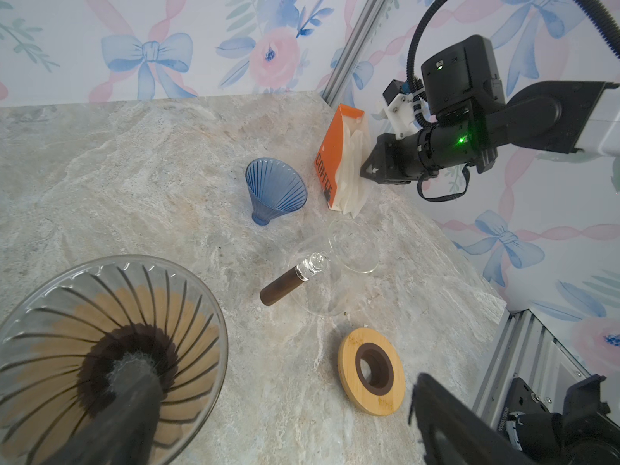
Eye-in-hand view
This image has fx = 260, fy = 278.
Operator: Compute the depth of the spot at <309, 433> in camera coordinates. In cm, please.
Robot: 29.7 centimeters
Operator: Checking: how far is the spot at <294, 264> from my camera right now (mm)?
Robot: 412 millimeters
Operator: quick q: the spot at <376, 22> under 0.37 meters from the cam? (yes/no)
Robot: No
